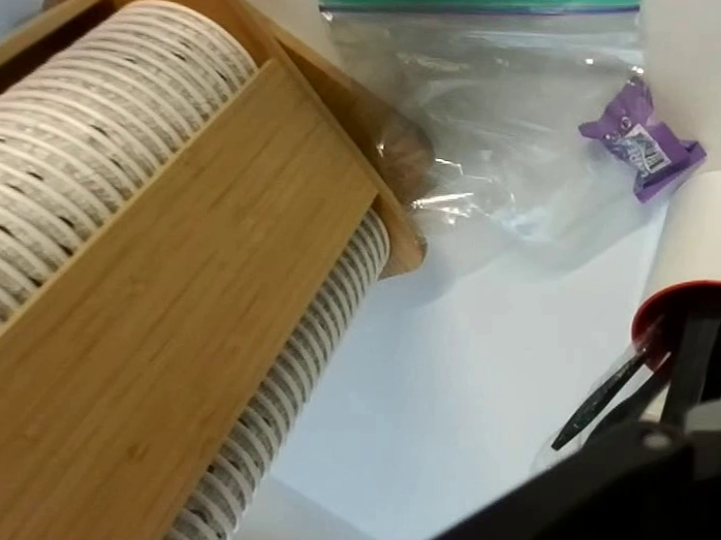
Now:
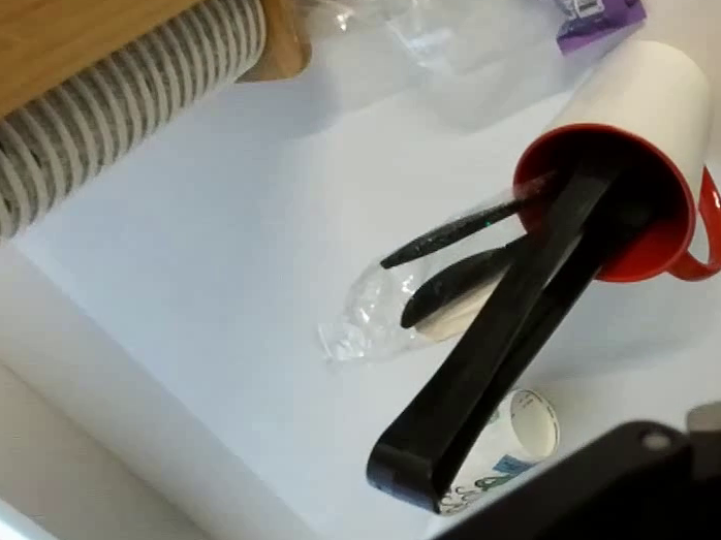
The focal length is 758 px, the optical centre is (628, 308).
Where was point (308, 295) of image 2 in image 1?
[452, 426]
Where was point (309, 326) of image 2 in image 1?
[457, 451]
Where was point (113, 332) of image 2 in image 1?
[290, 486]
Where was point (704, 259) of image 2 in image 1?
out of view
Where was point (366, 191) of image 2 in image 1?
[488, 335]
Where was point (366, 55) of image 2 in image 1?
[470, 231]
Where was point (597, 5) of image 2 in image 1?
[664, 161]
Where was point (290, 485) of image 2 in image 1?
out of view
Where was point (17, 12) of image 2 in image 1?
[237, 321]
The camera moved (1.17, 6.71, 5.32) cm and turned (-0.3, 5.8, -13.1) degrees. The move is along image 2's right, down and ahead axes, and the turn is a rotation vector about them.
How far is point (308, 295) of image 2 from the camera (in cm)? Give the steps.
Same point in image 1: (452, 426)
Lens distortion: small
With the camera's turn undone = (452, 426) rotated by (0.3, -5.8, 13.1) degrees = (347, 372)
Disparity in y = 372 - 295 = 77 px
Pixels from centre = 372 - 308 = 64 px
Depth = (focal length × move down - pixels from centre × move ahead) / disparity = (758 × 6.71 - 64 × 5.32) / 77 = (5086.18 - 340.48) / 77 = 4745.7 / 77 = 61.6 cm
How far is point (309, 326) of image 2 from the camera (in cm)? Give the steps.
Same point in image 1: (457, 451)
Lens distortion: small
With the camera's turn undone = (457, 451) rotated by (0.3, -5.8, 13.1) degrees = (346, 399)
Disparity in y = 399 - 326 = 73 px
Pixels from centre = 399 - 308 = 91 px
Depth = (focal length × move down - pixels from centre × move ahead) / disparity = (758 × 6.71 - 91 × 5.32) / 73 = (5086.18 - 484.12) / 73 = 4602.06 / 73 = 63.0 cm
